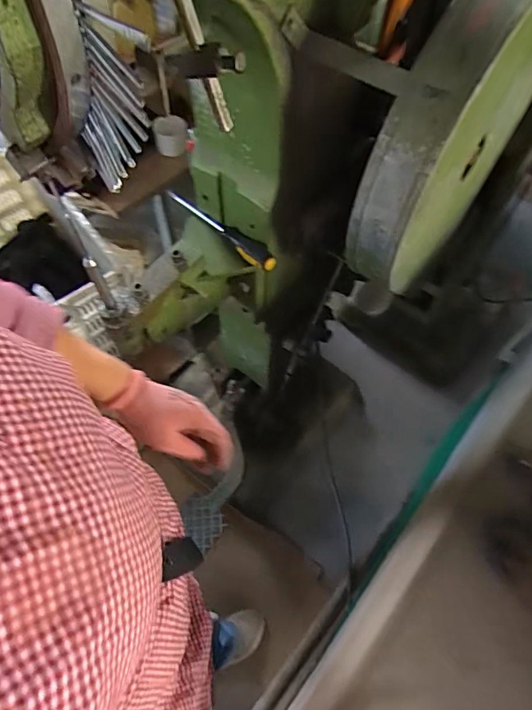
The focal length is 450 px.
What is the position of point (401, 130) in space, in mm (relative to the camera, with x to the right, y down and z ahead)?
(144, -236, 500)

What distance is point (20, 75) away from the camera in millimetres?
272

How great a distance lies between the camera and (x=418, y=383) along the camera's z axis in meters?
1.568

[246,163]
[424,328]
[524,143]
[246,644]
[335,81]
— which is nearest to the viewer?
[335,81]

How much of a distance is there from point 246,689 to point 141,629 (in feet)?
3.621

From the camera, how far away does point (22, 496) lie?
22.3cm

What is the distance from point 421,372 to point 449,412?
0.162 m

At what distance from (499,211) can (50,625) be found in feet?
4.484

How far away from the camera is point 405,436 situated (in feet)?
5.168

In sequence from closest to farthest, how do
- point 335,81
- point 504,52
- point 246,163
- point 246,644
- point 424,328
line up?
1. point 504,52
2. point 335,81
3. point 246,163
4. point 246,644
5. point 424,328

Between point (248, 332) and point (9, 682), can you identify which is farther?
point (248, 332)

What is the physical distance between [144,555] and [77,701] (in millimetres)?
89

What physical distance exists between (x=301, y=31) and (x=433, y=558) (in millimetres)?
663

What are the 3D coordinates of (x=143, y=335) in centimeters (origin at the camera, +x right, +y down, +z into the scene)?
(-19.0, -2.8, 71.4)

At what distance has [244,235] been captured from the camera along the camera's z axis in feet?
2.518

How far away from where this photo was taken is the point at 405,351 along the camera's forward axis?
62.04 inches

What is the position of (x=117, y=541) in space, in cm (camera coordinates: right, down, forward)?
(-8.6, 10.9, 25.8)

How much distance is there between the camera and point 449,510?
2.120 feet

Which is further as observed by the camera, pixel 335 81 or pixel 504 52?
pixel 335 81

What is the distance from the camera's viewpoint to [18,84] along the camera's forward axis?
27.8 centimetres

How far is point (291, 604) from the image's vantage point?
4.029 feet
